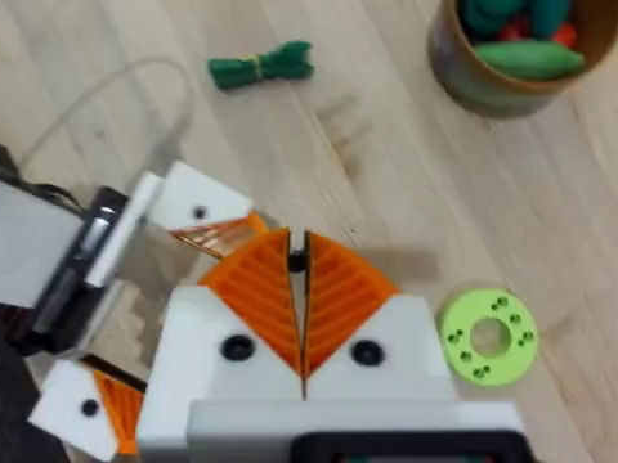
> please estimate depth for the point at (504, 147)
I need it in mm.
468 millimetres from the camera.
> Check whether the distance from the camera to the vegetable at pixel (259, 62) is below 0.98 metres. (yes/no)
Yes.
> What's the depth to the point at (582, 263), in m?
0.466 metres, roughly.
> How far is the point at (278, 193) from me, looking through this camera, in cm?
Depth: 45.9 centimetres.
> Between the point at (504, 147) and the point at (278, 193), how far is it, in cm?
Roughly 22.6 centimetres in a straight line.
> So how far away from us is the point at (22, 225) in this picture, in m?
0.228 metres.
